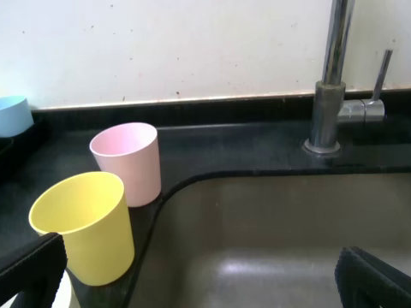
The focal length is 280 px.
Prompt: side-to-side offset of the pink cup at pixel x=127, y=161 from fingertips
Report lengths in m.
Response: Left: 0.087 metres

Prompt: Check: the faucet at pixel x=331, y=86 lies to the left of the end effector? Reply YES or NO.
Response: NO

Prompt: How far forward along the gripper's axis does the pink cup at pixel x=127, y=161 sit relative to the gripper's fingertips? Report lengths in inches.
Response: 6.5 inches

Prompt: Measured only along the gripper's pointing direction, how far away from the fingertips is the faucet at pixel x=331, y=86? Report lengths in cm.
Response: 28.6 centimetres

